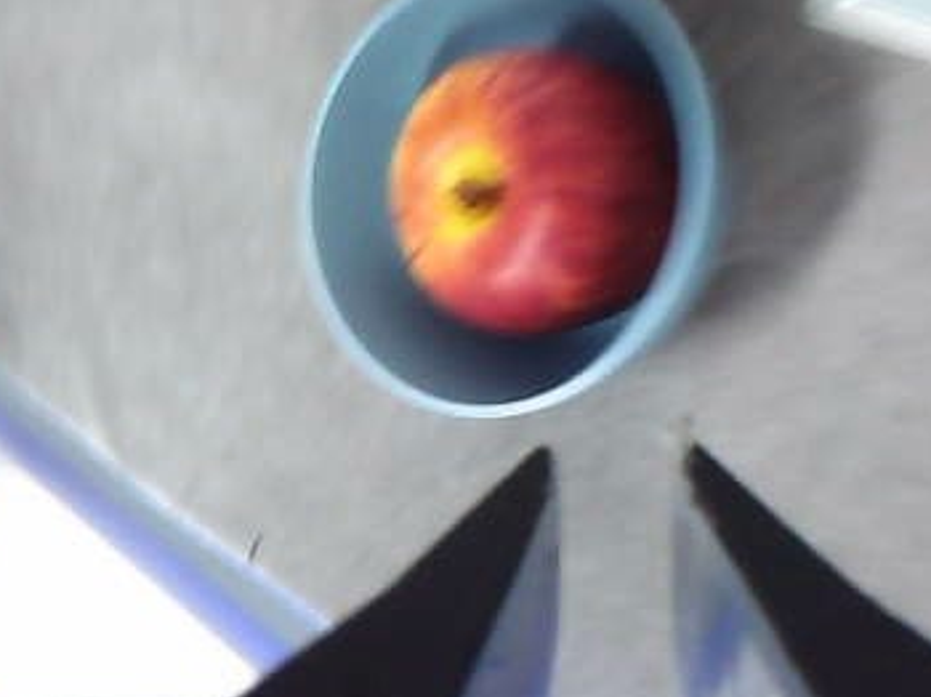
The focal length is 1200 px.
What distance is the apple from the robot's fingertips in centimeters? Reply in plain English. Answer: Around 16.5 cm, I'd say.
